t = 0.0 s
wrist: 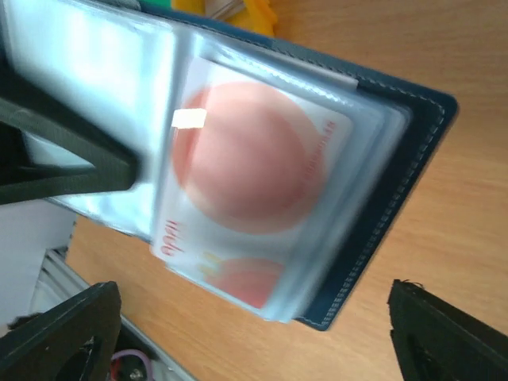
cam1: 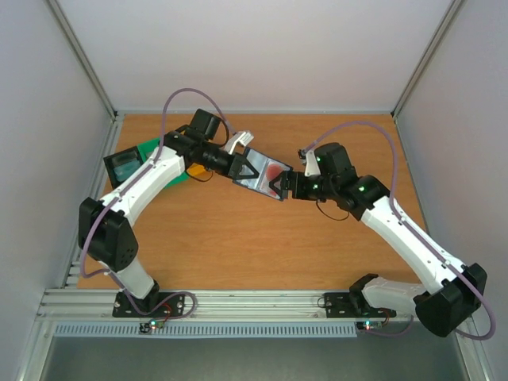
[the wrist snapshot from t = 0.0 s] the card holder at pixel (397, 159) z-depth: 8.8 centimeters
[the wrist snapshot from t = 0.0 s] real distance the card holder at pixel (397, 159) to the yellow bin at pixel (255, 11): 33.2 centimeters
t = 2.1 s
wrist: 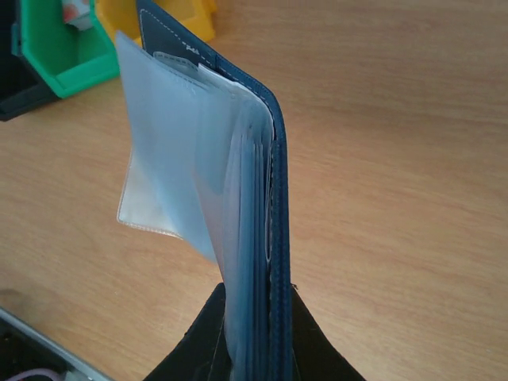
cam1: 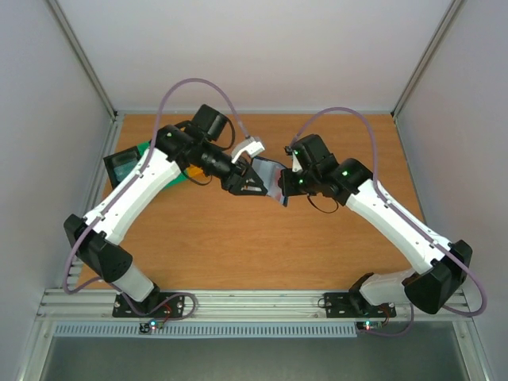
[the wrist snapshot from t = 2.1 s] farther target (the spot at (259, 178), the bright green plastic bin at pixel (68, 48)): the bright green plastic bin at pixel (68, 48)
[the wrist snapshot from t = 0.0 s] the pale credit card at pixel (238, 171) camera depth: 10.2 centimeters
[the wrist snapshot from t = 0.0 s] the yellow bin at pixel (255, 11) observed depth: 35.5 centimeters
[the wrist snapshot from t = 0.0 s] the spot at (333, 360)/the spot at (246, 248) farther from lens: the spot at (333, 360)
